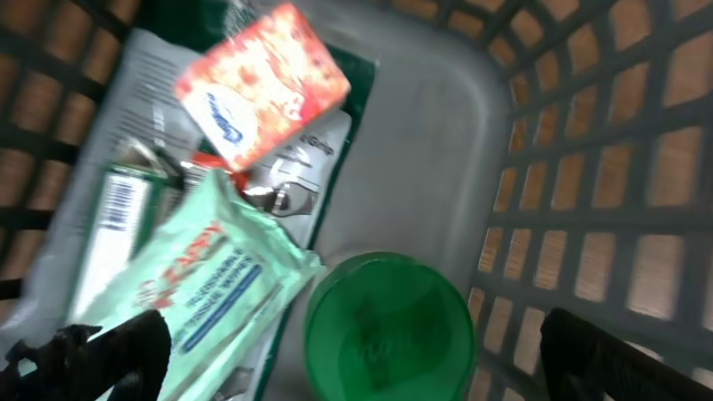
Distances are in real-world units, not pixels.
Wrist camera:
### How distant is the spot at pixel [428, 119] from the spot at pixel [62, 294]? No need to be exact.
8 inches

### how far the spot at pixel [93, 70] from the spot at pixel [499, 352]
No need to be exact.
10 inches

### Who's farther from the camera here, the spot at pixel [642, 237] or the spot at pixel [478, 100]?
The spot at pixel [478, 100]

